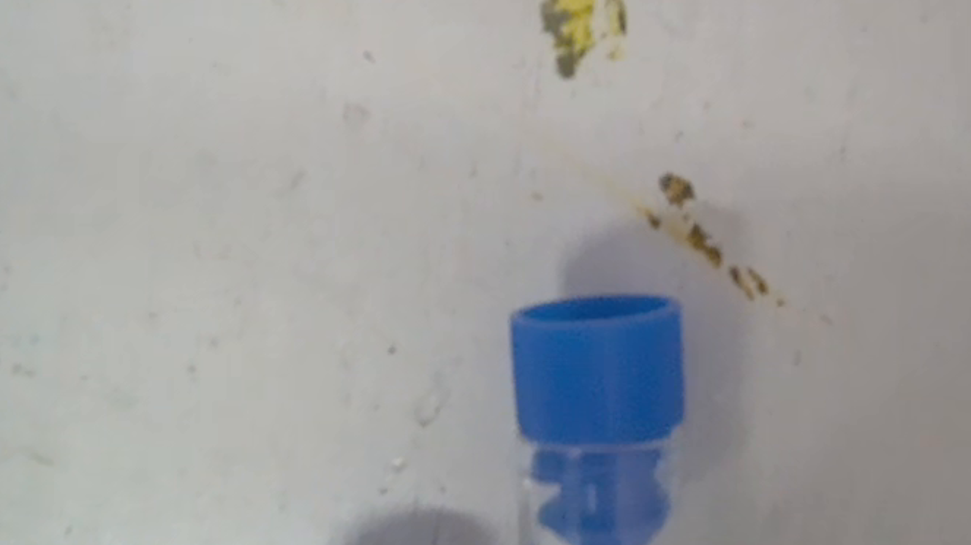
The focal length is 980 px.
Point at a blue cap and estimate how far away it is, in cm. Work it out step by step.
Location: (616, 393)
Endpoints: (513, 376), (681, 367)
Span in pixels = sqrt((681 - 513)^2 + (376 - 367)^2) = 168 px
Real span: about 1.4 cm
Distance = focal length * real span / span in pixels = 980 * 1.4 / 168 = 8.2 cm
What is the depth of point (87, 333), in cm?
10.2
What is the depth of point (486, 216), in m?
0.096
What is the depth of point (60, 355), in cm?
10.2
